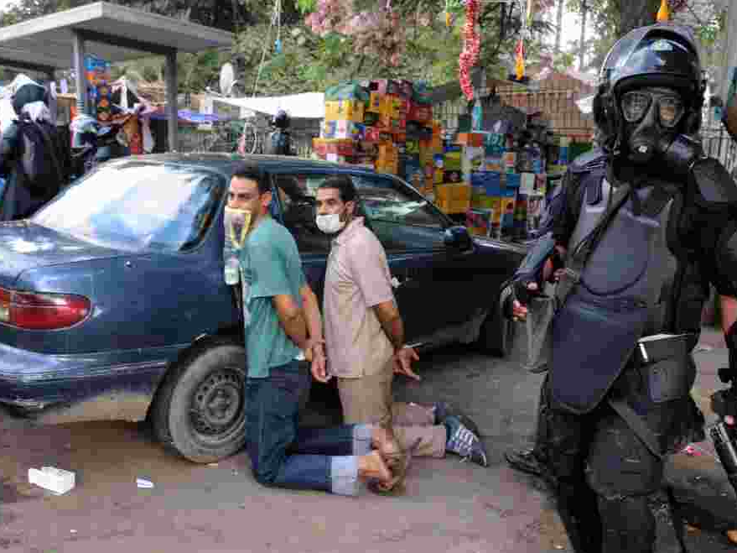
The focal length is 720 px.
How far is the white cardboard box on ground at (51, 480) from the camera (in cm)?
361.9
